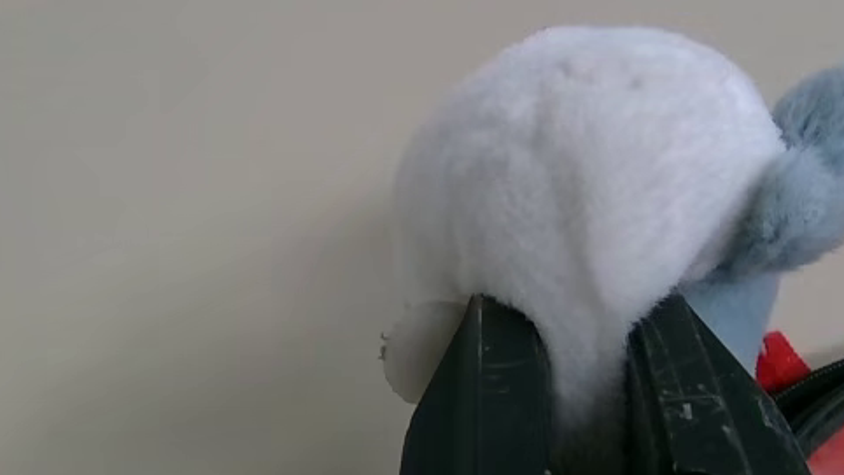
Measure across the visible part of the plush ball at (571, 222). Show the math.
Real size: about 5.5 cm
Edge pixels: (395, 194), (811, 261)
Apparent size = sqrt((811 - 395)^2 + (261 - 194)^2) = 421 px
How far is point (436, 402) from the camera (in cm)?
6.5
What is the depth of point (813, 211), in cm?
8.0
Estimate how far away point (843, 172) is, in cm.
8.7
